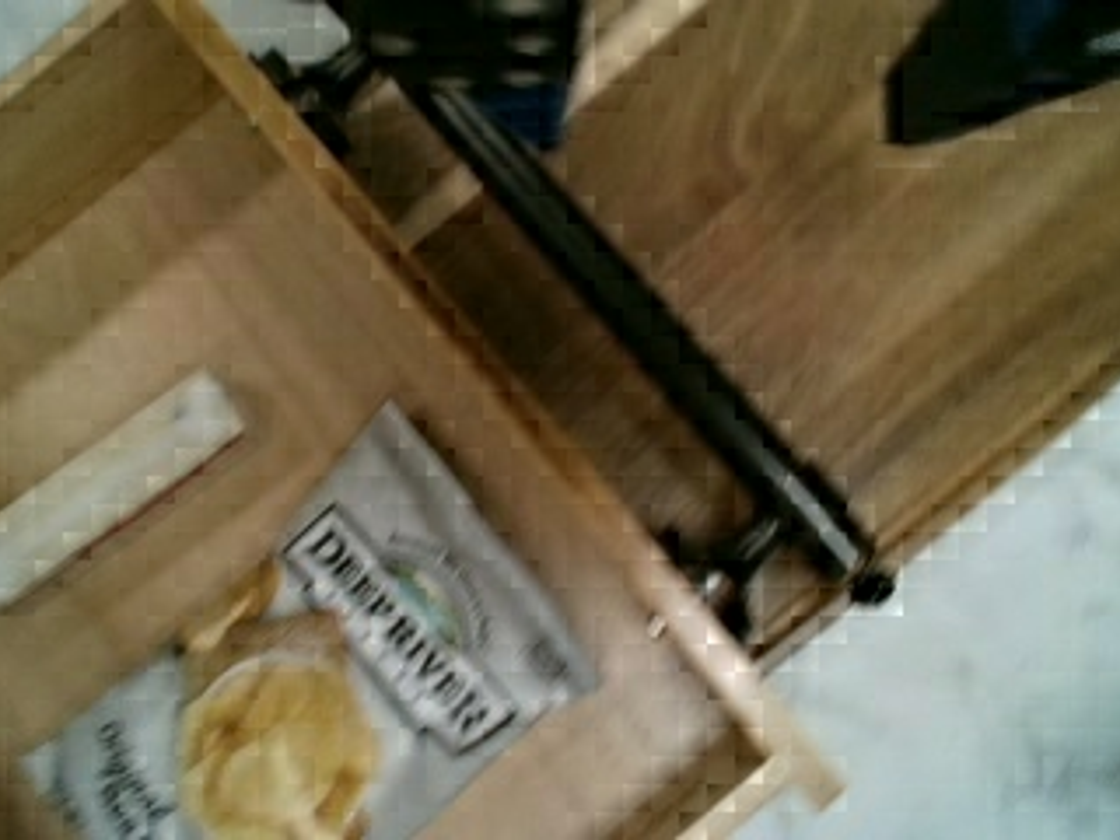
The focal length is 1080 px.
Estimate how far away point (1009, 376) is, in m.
0.425
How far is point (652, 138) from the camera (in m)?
0.455
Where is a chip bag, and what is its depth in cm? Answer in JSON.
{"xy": [334, 719], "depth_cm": 37.5}
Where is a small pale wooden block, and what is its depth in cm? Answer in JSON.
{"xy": [96, 488], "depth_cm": 39.9}
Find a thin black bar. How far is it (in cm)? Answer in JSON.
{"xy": [649, 330], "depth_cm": 37.0}
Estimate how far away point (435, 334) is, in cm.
35.0
